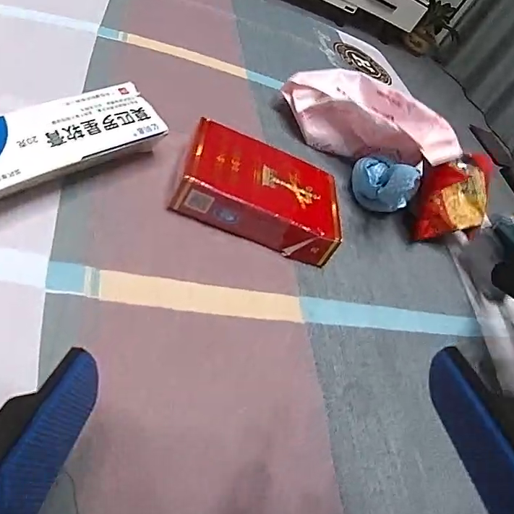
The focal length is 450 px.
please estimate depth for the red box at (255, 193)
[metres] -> 0.223 m
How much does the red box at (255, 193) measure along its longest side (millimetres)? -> 90 mm
